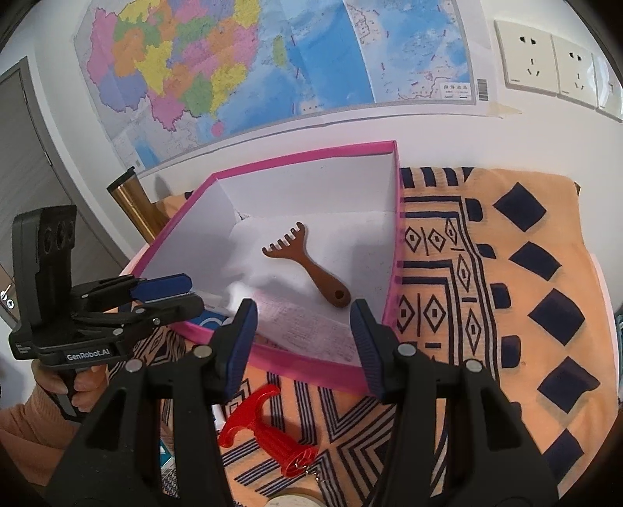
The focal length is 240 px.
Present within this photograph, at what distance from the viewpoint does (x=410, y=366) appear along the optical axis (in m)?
0.066

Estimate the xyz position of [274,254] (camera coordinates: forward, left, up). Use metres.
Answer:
(0.324, 0.037, -0.013)

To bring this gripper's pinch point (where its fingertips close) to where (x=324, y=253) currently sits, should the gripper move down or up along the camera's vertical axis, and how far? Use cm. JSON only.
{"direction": "up", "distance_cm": 2.5}

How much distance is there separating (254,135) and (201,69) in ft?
0.523

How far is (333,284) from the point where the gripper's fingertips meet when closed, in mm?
129

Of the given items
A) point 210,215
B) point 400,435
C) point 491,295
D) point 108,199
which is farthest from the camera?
point 108,199

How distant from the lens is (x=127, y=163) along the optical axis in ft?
1.934

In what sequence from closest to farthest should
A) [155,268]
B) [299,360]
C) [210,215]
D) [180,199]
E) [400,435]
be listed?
[400,435] < [299,360] < [155,268] < [210,215] < [180,199]

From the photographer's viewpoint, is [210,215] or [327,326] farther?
[210,215]

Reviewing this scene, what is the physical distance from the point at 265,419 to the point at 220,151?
438 mm

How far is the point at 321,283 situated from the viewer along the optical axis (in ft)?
0.867

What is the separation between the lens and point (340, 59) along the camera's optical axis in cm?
22.8

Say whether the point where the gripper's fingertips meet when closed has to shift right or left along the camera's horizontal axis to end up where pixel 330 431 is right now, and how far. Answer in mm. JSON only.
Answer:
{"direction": "right", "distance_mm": 23}

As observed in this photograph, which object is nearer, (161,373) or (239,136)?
(161,373)

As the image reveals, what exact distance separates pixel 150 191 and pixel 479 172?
82.8 cm

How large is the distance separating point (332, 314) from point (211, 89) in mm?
390

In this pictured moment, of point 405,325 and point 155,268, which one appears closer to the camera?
point 405,325

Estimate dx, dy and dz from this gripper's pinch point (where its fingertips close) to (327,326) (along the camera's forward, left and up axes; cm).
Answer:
(10.4, -2.4, -4.6)

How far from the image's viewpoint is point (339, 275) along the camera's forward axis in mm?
275

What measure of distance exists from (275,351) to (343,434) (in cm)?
11.3

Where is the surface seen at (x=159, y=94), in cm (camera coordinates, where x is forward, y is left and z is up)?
(35.8, 29.7, 31.2)

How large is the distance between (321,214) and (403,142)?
16.3 cm

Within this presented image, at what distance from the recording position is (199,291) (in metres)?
0.301

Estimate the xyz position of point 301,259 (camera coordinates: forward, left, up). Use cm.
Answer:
(30.0, 0.1, -1.8)

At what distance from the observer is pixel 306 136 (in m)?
0.333

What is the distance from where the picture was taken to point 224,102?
0.335m

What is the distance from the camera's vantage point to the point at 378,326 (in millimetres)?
93
